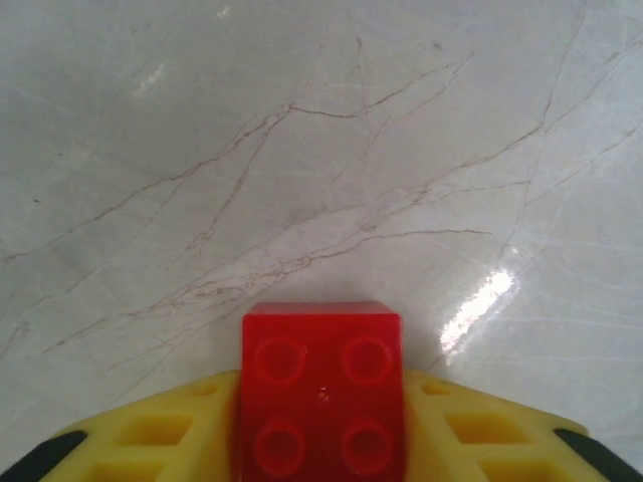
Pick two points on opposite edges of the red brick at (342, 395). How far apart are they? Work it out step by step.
True size ~ 3.1 cm
Edge pixels: (240, 395), (402, 395)
Size in the image = 402 - 240 = 162 px
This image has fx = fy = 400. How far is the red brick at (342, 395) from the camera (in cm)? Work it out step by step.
Depth = focal length * true size / size in the image = 400 * 3.1 / 162 = 7.7 cm
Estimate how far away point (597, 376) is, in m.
0.10
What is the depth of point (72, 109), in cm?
9.4
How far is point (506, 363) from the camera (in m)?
0.10
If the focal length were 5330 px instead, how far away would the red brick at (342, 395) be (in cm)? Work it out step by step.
Depth = focal length * true size / size in the image = 5330 * 3.1 / 162 = 102.0 cm
